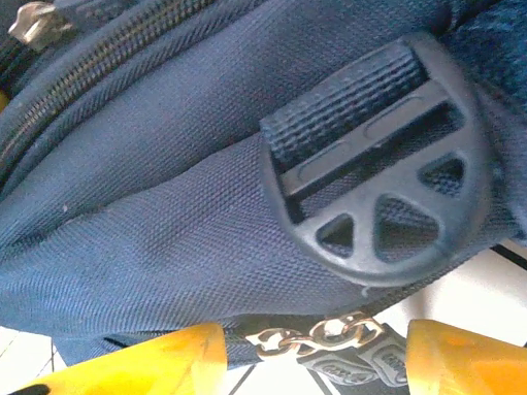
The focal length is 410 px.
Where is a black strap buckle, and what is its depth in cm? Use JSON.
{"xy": [459, 215], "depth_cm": 6.3}
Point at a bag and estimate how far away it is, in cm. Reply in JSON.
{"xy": [143, 214], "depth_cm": 8.5}
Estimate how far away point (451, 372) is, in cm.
6.7
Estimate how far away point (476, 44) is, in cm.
7.5
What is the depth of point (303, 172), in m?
0.071
